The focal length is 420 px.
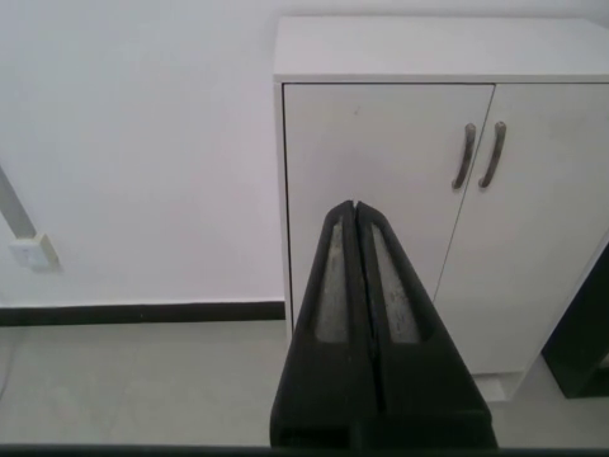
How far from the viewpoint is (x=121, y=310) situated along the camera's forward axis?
112.2cm

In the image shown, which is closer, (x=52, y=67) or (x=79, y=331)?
(x=52, y=67)

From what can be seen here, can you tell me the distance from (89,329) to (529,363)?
1.10 m

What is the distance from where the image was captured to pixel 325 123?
1.615 feet

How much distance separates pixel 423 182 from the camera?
1.834 feet

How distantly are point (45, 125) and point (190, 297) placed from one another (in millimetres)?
524

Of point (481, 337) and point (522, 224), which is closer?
point (522, 224)

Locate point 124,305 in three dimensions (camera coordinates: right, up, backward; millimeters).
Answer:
(-471, -202, -1118)

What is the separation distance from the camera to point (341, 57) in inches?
19.80

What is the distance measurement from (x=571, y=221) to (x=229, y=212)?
0.66 m

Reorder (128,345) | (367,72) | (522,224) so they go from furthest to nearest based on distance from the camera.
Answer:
(128,345) > (522,224) > (367,72)

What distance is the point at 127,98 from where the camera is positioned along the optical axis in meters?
0.77

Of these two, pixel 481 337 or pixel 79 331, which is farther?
pixel 79 331

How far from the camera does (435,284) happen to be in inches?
27.51

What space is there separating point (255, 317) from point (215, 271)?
195 millimetres

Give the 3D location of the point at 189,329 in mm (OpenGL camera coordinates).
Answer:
(-309, -273, -1142)

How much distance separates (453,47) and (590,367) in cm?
77.6

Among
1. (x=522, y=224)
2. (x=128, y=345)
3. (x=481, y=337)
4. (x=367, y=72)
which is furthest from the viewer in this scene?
(x=128, y=345)

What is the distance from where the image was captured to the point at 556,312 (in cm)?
76.0

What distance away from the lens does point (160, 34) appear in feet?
2.31

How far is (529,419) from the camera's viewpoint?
968mm

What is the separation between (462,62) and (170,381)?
95.2 cm

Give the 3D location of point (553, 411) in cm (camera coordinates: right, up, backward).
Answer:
(60.6, -44.5, -97.8)
